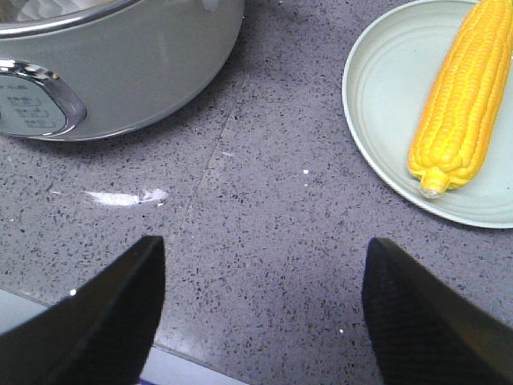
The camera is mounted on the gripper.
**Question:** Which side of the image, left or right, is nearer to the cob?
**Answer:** right

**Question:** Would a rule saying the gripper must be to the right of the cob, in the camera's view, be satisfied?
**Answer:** no

